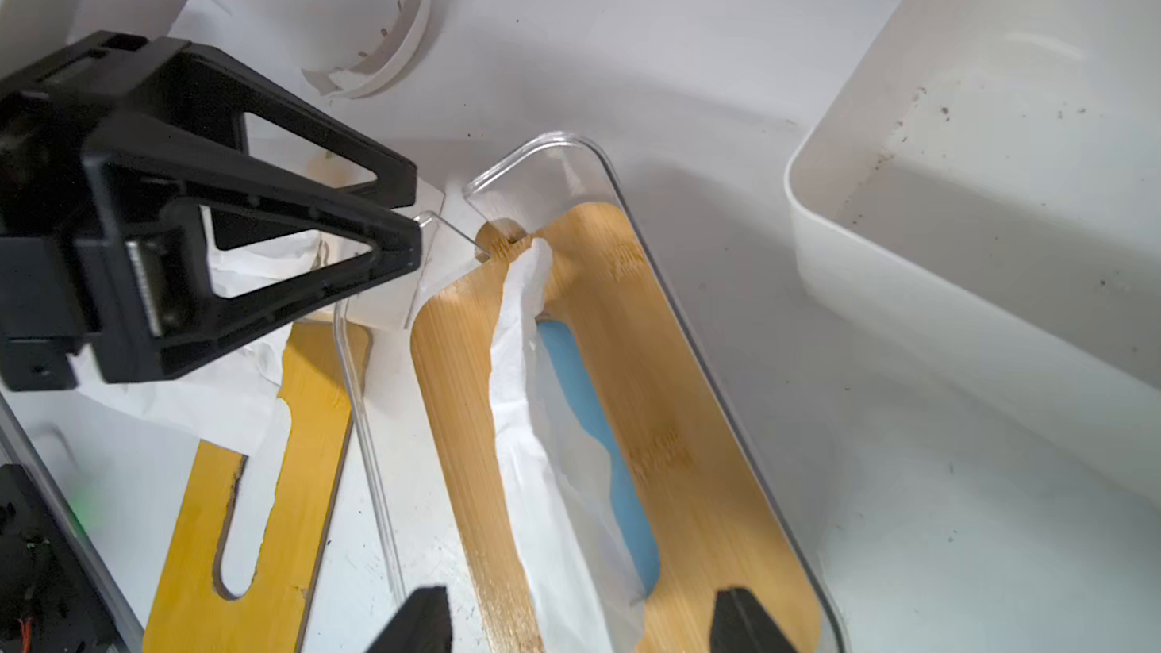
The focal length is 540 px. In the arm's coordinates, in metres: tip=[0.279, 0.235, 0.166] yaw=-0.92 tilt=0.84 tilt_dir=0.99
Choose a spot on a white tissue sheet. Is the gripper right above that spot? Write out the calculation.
White tissue sheet: at (591, 583)
Going straight down, the gripper lands at: (673, 561)
Offset right in the picture ~ -0.009 m
Offset up in the picture ~ 0.000 m
Picture right, in the arm's axes = (cos(yaw), sin(yaw)) = (cos(-0.92), sin(-0.92)) = (0.606, -0.796)
Picture up, in the arm's axes = (-sin(yaw), cos(yaw)) = (0.796, 0.606)
Move = offset right * picture right + offset up * picture up = -0.009 * (0.606, -0.796) + 0.000 * (0.796, 0.606) = (-0.005, 0.007) m
New position = tip + move = (0.279, 0.235) + (-0.005, 0.007) = (0.274, 0.242) m
Distance to move = sqrt((-0.005)**2 + 0.007**2) = 0.009 m
Lined up (within 0.02 m)? 0.009 < 0.02, so yes
